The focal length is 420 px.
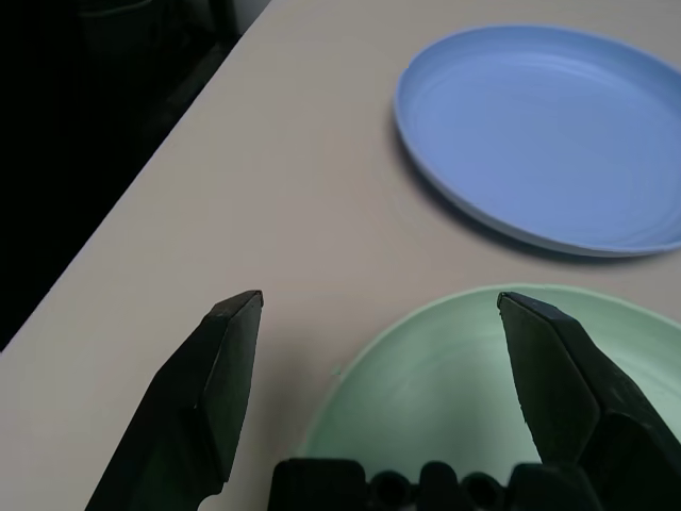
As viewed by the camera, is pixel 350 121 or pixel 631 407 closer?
pixel 631 407

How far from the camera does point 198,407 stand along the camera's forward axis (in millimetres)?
73

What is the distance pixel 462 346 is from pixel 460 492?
0.129 metres

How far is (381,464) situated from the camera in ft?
0.506

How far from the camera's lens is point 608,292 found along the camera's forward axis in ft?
0.646

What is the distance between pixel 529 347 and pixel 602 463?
0.032 m

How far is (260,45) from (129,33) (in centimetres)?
147.7

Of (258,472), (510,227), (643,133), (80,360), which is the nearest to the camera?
(258,472)

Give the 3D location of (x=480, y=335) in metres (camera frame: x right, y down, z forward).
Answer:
(0.061, 0.034, 0.184)

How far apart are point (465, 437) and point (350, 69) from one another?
0.816ft

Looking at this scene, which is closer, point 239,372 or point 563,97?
point 239,372

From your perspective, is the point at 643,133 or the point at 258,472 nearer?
the point at 258,472

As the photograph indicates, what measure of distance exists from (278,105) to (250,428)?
0.201m

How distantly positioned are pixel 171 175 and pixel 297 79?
114 mm

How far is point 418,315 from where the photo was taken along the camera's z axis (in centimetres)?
18.7

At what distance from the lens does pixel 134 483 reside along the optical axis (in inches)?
2.36

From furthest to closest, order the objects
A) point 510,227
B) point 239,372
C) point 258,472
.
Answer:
point 510,227, point 258,472, point 239,372

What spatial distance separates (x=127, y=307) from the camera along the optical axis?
0.624 ft

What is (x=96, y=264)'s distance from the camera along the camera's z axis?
0.204 meters

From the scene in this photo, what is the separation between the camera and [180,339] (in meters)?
0.182

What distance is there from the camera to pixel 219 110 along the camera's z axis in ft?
0.890

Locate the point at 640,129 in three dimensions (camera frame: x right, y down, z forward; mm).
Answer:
(182, -79, 252)

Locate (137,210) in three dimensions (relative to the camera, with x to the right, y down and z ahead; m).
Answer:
(-0.110, -0.026, 0.223)
